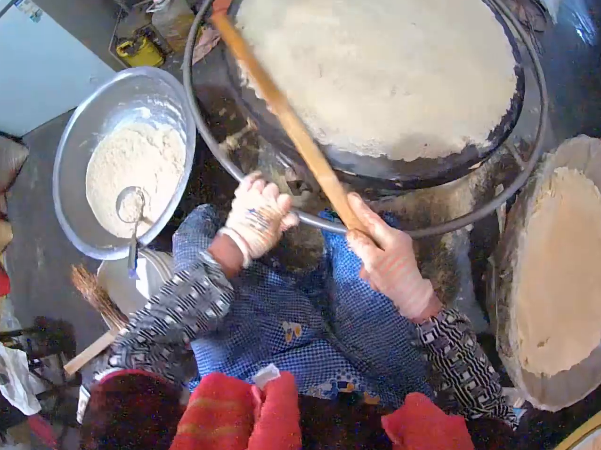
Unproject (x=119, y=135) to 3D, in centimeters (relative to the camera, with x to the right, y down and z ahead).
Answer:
(-58.6, -28.2, 77.0)

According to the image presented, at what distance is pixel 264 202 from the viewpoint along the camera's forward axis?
0.45 m

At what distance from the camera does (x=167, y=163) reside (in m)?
0.76

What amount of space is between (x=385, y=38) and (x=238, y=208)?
1.336 ft

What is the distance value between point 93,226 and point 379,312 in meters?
0.83

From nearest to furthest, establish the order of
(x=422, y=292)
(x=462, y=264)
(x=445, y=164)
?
1. (x=422, y=292)
2. (x=445, y=164)
3. (x=462, y=264)

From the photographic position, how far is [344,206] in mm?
389

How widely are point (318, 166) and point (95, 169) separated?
0.79 meters

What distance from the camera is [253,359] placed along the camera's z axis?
0.43m

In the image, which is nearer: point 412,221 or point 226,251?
point 226,251

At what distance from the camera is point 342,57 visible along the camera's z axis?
0.44 m

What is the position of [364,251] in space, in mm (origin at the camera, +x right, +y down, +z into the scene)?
(79, 34, 355)

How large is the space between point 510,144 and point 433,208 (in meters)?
0.51

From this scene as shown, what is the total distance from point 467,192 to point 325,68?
731 millimetres

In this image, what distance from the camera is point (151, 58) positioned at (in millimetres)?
1000

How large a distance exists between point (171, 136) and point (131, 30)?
0.66 metres

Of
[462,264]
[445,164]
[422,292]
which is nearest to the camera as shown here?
[422,292]

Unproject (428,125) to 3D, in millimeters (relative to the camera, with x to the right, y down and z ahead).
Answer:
(211, -159, 421)

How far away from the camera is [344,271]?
509mm

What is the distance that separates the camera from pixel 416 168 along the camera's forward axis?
1.410ft

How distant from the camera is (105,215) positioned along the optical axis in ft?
2.43

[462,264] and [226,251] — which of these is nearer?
[226,251]
